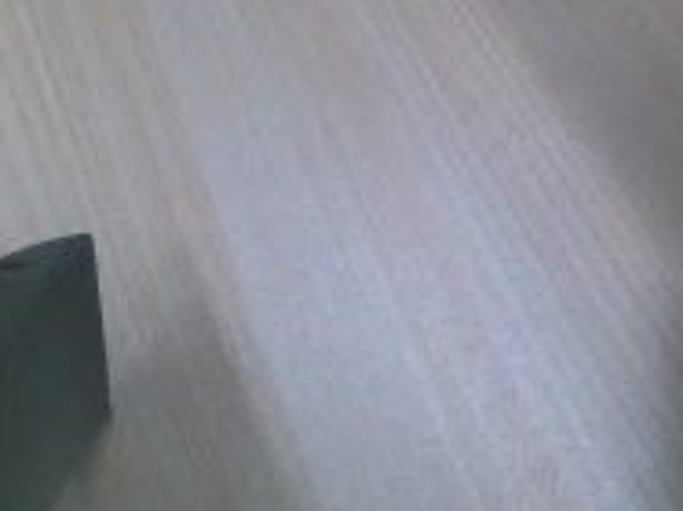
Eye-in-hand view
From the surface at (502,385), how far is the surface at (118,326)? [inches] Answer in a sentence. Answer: The segment joining the surface at (502,385) and the surface at (118,326) has a length of 2.1 in.
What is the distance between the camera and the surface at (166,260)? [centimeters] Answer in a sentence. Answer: The surface at (166,260) has a depth from the camera of 11.4 cm.
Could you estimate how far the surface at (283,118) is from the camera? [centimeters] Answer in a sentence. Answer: From the lens, the surface at (283,118) is about 12.5 cm away.
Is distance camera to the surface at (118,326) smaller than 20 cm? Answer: Yep
